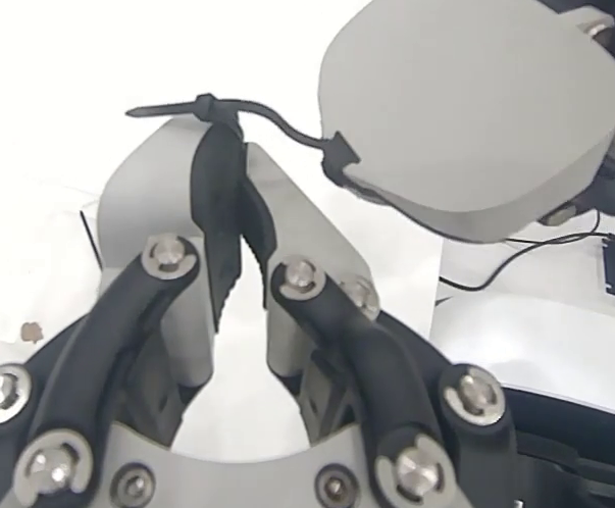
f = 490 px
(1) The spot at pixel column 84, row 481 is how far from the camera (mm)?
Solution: 61 millimetres
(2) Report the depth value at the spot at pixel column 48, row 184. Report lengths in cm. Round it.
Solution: 31 centimetres
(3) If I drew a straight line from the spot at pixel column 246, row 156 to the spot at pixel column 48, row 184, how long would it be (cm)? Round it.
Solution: 25 centimetres
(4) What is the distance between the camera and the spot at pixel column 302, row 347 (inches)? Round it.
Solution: 4 inches
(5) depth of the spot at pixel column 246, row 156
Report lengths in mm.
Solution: 119 millimetres
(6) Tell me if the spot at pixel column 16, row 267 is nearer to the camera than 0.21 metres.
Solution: no
